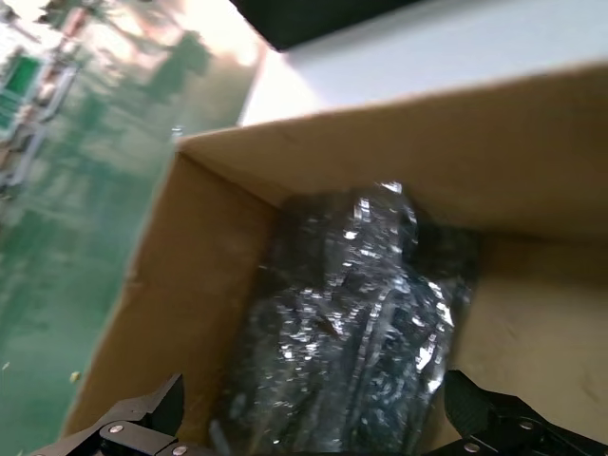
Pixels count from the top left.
The z-distance from the camera to the top wrapped card at (361, 314) is 0.25 meters.
The estimated depth of the box walls at (191, 275) from the camera is 0.30 meters.
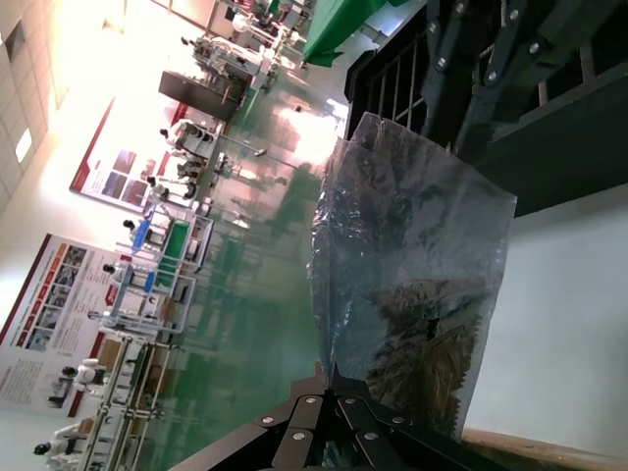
The z-distance from the camera to point (227, 290) is 4.99 meters.
The estimated depth of point (498, 306) from the camera is 0.47 meters.
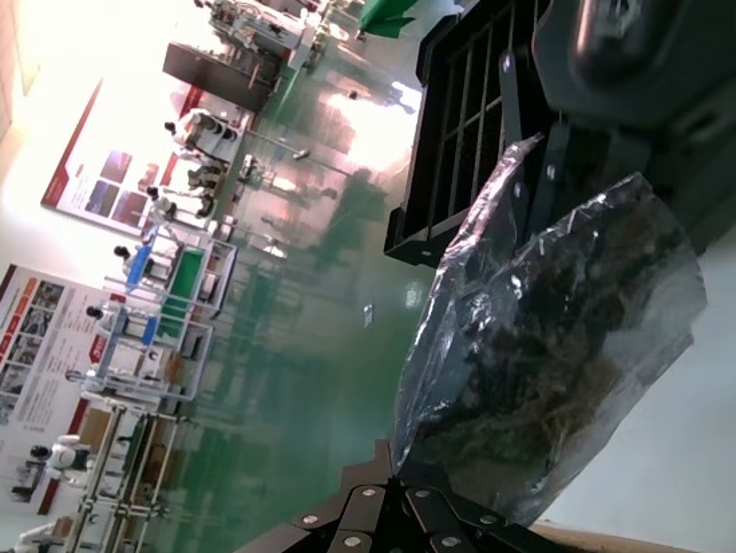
The z-distance from the camera to point (74, 165) is 6.99 meters.
The estimated depth of point (307, 490) from the camera is 3.06 meters.
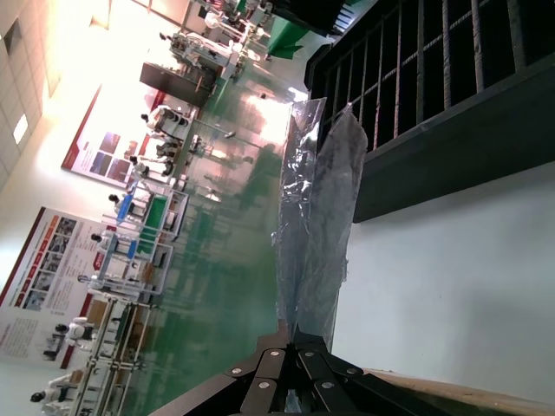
The z-distance from the camera to point (143, 44) is 7.46 meters.
The estimated depth of point (38, 38) from the camera is 5.67 meters.
